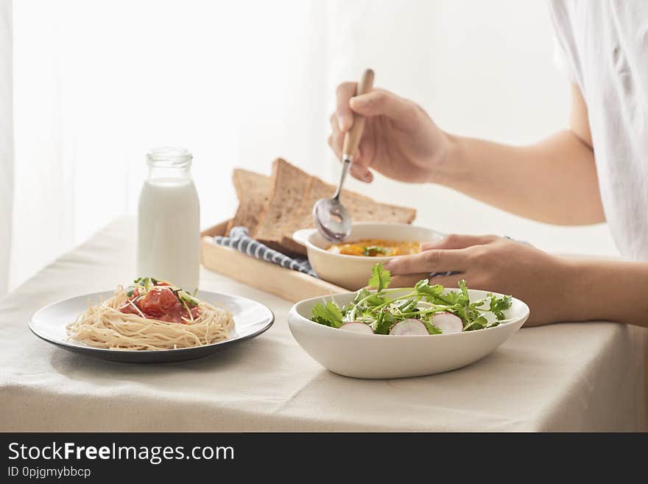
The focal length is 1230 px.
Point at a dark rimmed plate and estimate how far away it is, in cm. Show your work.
Position in the image: (78, 304)
Edge pixels: (29, 328), (272, 322)
Size in pixels = √((272 - 29)² + (328 - 322)²) = 243 px
Real size ≈ 22.4 cm
Distance = focal length · real size / size in pixels = 1230 · 22.4 / 243 = 113.4 cm
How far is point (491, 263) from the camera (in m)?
1.160
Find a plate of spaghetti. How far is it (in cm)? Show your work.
Position in the image: (151, 323)
Edge pixels: (29, 325), (272, 319)
Size in pixels = √((272 - 29)² + (325 - 319)²) = 243 px
Real size ≈ 21.7 cm
Distance = focal length · real size / size in pixels = 1230 · 21.7 / 243 = 109.8 cm
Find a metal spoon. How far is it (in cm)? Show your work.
Position in the image: (332, 206)
Edge pixels: (328, 239), (369, 69)
Size in pixels = √((369 - 328)² + (239 - 69)²) = 175 px
Real size ≈ 19.9 cm
Distance = focal length · real size / size in pixels = 1230 · 19.9 / 175 = 139.9 cm
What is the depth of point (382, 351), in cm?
100.5
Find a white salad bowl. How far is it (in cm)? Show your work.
Position in the image: (396, 347)
Edge pixels: (299, 342), (526, 318)
Size in pixels = √((526 - 299)² + (342 - 318)²) = 228 px
Real size ≈ 19.0 cm
Distance = focal length · real size / size in pixels = 1230 · 19.0 / 228 = 102.5 cm
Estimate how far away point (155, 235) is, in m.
1.272
